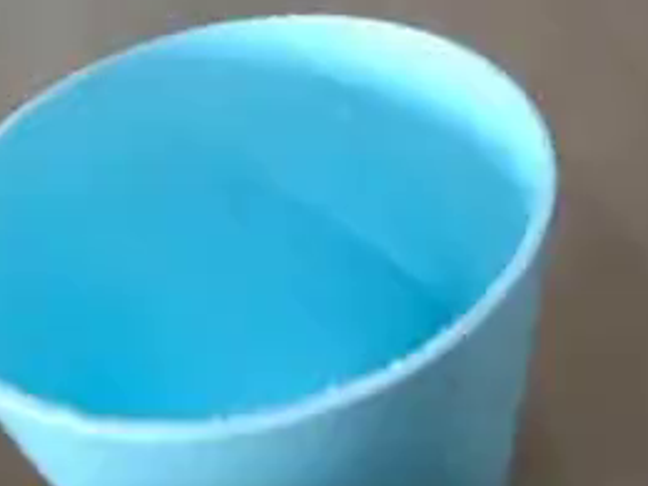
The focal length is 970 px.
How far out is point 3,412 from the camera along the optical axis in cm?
9.7

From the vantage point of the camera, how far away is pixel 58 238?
0.14 meters

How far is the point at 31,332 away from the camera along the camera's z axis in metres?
0.13

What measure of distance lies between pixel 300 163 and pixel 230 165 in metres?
0.01

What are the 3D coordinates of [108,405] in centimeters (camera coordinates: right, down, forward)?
(-3.3, 2.5, 15.1)

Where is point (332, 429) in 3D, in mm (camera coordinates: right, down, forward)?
(1, 18, 93)

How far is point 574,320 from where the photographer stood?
20.3 centimetres

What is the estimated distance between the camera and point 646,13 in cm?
28.9

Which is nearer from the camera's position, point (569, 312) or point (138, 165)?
point (138, 165)

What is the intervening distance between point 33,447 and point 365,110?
68 millimetres

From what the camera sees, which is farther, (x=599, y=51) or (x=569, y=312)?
(x=599, y=51)

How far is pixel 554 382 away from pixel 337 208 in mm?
66

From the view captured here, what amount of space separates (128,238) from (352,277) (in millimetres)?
39

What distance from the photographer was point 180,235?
0.508 ft

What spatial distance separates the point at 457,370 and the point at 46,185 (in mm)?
68

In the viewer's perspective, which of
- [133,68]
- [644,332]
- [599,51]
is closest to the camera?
[133,68]

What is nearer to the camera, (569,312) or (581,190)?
(569,312)

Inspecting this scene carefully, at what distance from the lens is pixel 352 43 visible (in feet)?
0.45

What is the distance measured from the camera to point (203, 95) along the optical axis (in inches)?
5.71

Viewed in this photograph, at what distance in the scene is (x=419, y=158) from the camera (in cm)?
14.2

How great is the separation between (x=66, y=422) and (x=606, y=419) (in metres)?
0.12

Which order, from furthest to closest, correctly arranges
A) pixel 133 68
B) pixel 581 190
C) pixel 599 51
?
pixel 599 51 → pixel 581 190 → pixel 133 68

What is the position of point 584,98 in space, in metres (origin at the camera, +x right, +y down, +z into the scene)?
(0.072, -0.040, 0.261)
